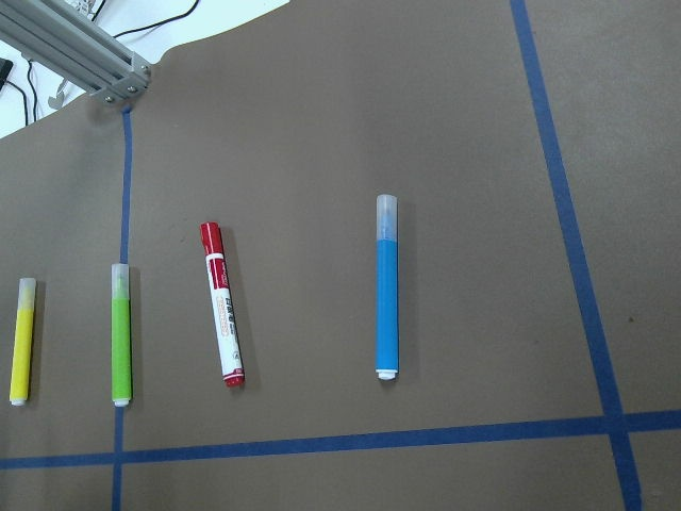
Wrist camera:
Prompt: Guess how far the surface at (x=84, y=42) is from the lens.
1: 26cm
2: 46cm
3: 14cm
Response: 2

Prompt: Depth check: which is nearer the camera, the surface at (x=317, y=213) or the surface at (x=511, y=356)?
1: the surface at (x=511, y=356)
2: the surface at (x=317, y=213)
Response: 1

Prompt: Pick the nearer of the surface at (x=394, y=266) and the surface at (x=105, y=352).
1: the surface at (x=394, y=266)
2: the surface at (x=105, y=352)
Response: 1

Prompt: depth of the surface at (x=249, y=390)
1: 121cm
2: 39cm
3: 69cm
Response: 2

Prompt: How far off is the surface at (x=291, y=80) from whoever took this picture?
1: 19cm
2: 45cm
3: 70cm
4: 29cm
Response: 2

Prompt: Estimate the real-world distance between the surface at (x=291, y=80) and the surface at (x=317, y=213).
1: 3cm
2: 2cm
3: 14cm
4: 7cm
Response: 3

